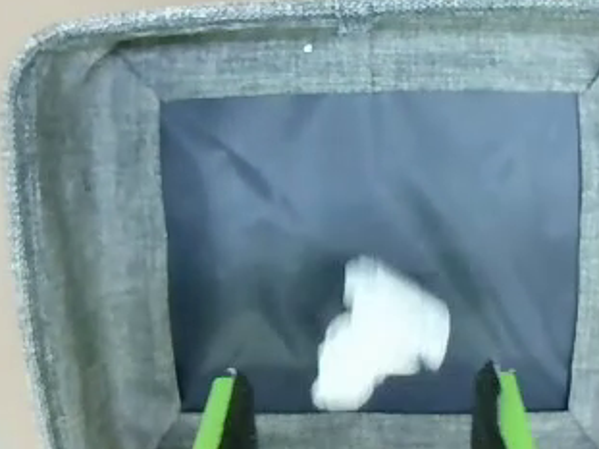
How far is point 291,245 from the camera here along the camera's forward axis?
0.339 meters

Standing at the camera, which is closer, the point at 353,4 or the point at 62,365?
the point at 353,4

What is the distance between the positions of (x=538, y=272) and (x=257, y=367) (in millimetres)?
148

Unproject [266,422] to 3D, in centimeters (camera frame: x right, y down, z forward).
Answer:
(-1.7, 10.3, 35.5)

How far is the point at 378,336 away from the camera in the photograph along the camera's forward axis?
0.339 metres

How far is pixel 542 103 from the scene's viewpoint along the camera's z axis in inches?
12.30

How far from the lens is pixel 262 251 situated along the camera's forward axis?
1.122 feet

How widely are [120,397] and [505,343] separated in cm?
19.9

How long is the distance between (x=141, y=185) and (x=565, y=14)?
0.213m

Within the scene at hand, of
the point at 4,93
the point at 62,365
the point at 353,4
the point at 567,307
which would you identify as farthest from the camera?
the point at 567,307

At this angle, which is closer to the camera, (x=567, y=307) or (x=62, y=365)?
(x=62, y=365)

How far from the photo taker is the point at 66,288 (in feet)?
1.021

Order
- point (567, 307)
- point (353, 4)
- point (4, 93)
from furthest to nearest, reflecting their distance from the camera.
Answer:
point (567, 307) > point (4, 93) > point (353, 4)

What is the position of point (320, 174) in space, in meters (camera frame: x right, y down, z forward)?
(0.010, -0.024, 0.332)

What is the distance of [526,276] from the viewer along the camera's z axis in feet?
1.070

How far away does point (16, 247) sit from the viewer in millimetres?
276

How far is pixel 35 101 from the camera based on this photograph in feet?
0.901

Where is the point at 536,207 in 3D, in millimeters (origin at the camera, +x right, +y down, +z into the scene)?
(113, -8, 321)

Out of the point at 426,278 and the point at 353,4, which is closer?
the point at 353,4

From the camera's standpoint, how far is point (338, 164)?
33.0 cm

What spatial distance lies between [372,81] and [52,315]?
0.180 m

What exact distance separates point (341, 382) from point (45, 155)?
0.180 m

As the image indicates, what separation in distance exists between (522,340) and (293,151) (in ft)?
0.477
